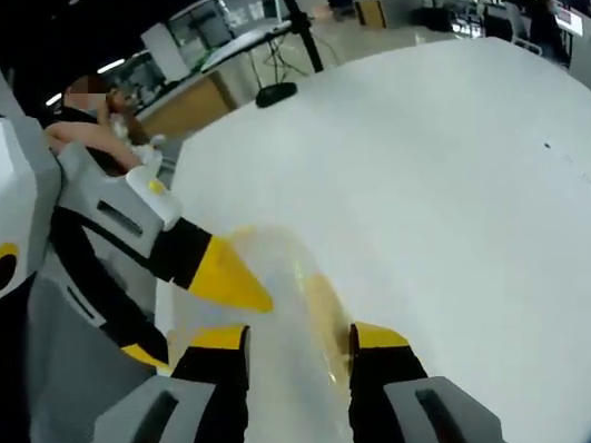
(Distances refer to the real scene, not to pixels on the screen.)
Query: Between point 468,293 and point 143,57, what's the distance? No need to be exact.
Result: Around 635 cm.
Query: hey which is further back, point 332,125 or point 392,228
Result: Point 332,125.
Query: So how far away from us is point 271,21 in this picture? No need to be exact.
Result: Around 51 cm.
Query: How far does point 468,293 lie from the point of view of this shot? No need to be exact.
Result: Around 15 cm.
